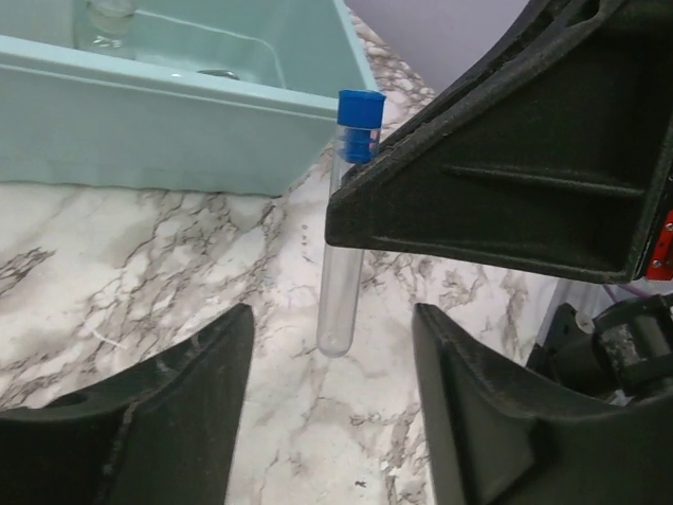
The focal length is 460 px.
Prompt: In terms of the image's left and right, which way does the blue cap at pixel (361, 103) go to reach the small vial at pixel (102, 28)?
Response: left

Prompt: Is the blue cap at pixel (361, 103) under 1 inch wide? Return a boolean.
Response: true

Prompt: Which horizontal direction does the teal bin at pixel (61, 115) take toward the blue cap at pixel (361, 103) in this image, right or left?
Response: right

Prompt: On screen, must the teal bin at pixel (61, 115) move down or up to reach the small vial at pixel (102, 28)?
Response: up

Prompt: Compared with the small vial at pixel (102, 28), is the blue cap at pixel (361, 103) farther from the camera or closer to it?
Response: closer

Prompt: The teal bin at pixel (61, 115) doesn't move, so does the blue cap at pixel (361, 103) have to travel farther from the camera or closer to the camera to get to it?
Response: farther

